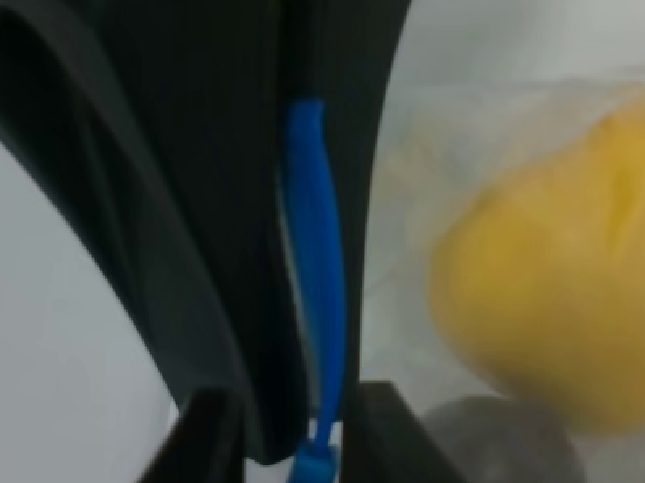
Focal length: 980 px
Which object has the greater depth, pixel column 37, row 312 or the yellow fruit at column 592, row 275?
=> Probably pixel column 37, row 312.
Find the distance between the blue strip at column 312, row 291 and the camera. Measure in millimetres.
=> The blue strip at column 312, row 291 sits about 100 millimetres away.
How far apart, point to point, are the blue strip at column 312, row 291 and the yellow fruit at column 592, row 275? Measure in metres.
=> Just about 0.086 metres.
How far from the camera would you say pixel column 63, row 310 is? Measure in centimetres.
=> 37.4 centimetres.
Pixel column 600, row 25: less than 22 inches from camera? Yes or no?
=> yes
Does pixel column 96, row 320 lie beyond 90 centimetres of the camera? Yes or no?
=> no
